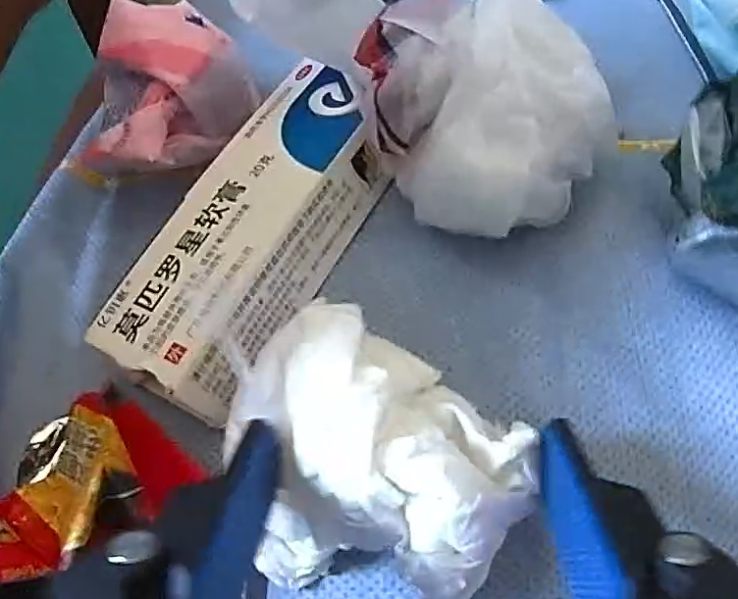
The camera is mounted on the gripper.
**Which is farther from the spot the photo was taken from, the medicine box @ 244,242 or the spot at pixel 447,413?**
medicine box @ 244,242

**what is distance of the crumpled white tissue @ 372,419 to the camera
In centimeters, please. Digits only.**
10.3

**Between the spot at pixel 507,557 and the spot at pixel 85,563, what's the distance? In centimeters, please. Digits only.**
9.3

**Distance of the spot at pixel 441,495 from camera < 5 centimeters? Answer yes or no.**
no

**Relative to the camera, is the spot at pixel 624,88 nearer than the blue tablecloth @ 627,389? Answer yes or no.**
no

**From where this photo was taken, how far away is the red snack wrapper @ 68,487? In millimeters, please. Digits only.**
125

